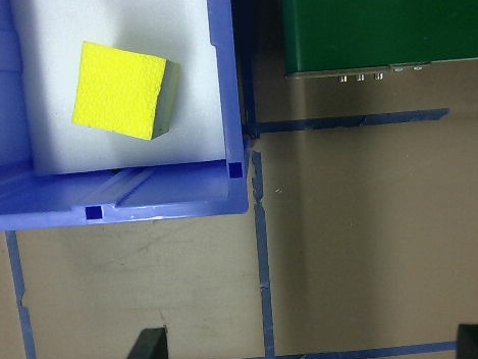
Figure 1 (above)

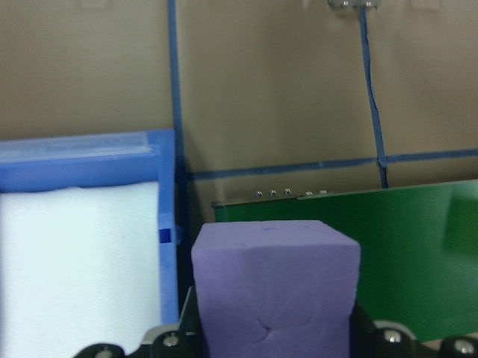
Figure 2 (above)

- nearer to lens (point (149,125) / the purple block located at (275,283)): the purple block located at (275,283)
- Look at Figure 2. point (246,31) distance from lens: 429 millimeters
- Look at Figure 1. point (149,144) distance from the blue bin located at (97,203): 109 millimeters
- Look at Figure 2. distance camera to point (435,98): 445 millimeters
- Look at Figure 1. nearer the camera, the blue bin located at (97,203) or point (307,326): the blue bin located at (97,203)
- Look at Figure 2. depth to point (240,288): 148 millimeters
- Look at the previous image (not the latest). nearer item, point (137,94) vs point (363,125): point (137,94)
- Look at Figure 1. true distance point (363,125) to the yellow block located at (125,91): 217 millimeters
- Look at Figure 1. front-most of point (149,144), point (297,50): point (297,50)
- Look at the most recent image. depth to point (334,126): 423 millimeters
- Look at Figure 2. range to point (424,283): 334 millimeters
